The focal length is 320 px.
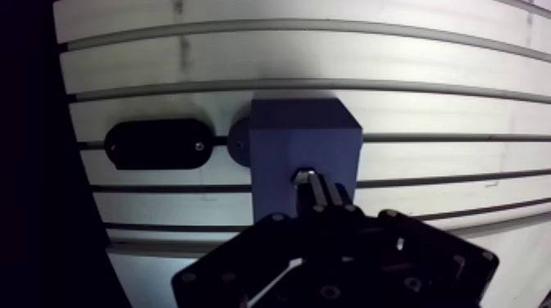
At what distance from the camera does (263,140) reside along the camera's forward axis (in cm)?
20.2

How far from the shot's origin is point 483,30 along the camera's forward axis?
0.746 feet

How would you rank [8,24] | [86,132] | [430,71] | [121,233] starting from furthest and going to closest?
[121,233] > [86,132] > [430,71] > [8,24]

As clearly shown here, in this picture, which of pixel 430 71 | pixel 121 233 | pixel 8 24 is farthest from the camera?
pixel 121 233

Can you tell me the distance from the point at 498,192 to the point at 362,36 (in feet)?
0.874

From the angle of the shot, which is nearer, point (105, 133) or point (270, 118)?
point (270, 118)

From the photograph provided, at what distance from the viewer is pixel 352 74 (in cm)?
25.2

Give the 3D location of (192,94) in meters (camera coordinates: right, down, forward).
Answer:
(-0.060, -0.053, 0.259)

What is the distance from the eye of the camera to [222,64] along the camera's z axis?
0.248 m

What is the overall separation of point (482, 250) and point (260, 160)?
146 mm

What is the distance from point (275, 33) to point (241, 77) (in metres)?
0.046

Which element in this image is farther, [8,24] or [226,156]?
[226,156]

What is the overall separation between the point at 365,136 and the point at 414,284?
21.6 cm

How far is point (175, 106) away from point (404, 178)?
232 millimetres

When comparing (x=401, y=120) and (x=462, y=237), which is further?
(x=462, y=237)

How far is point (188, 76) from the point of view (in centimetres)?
25.2

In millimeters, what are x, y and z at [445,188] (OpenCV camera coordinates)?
(200, 34, 305)

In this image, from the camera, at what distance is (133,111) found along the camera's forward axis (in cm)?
26.4

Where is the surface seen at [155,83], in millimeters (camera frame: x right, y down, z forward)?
(-93, -63, 253)

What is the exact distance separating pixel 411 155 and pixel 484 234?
7.12 inches

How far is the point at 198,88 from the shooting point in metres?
0.263

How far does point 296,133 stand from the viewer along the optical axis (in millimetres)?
201

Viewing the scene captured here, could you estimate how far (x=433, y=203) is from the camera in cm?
31.3
